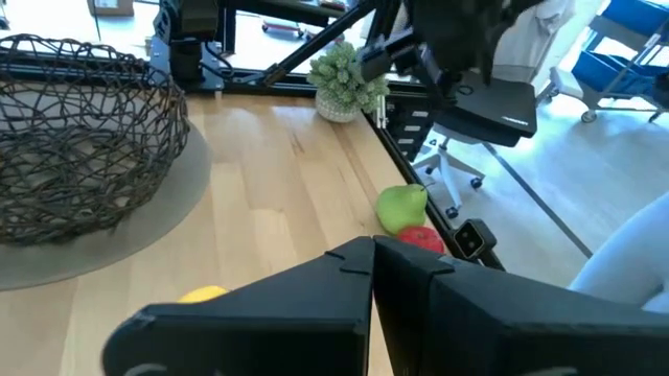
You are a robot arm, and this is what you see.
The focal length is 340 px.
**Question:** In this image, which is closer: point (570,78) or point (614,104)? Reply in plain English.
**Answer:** Comparing point (570,78) and point (614,104), the smaller distance from the camera belongs to point (570,78).

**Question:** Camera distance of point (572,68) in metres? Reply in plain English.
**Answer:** The camera is separated from point (572,68) by 3.6 metres.

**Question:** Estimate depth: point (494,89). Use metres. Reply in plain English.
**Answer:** The camera sees point (494,89) at a depth of 1.7 metres.

